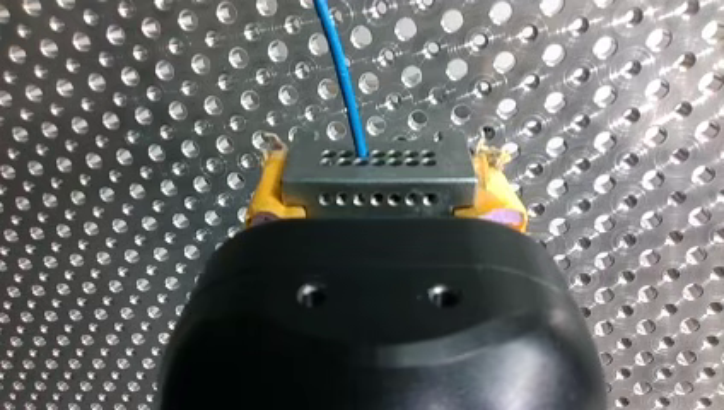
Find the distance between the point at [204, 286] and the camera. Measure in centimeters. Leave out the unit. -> 8.4
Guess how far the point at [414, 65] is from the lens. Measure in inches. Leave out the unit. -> 9.0
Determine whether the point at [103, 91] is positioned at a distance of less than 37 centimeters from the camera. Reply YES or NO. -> YES.
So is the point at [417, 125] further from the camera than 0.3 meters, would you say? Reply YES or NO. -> NO.
